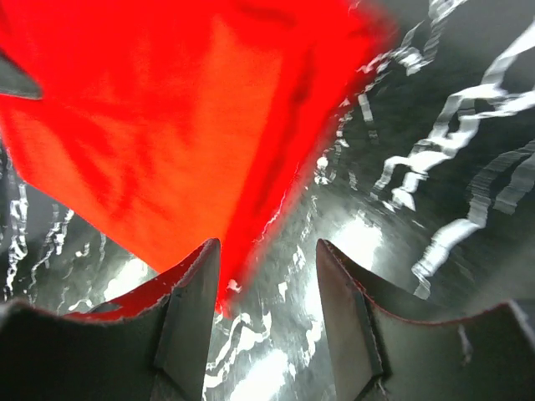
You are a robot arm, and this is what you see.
**Question:** Give the lateral move that would center the gripper on the red cloth located at (175, 125).
[A] left 67 mm
[B] right 67 mm
**Answer:** A

**Question:** Quick one: depth of the red cloth located at (175, 125)?
[A] 135 mm
[B] 239 mm
**Answer:** B

